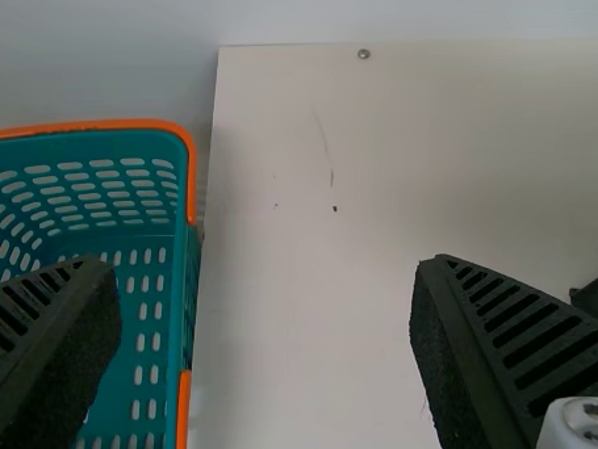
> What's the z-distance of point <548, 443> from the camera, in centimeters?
6.7 centimeters
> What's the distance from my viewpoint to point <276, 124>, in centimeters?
56.1 centimeters
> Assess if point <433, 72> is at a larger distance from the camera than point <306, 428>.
yes
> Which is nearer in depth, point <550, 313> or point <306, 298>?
point <550, 313>
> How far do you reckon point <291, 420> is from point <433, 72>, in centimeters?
40.7 centimeters
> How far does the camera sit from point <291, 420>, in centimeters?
42.1 centimeters
